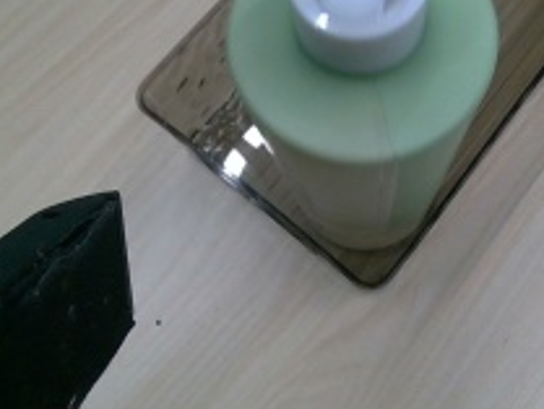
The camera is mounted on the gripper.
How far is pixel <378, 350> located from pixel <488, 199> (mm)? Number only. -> 109
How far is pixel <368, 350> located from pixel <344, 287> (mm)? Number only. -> 37
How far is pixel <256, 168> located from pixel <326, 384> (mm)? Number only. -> 134
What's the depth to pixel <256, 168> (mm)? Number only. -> 353
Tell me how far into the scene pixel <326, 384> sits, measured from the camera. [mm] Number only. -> 317
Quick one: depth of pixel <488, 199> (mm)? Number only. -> 324
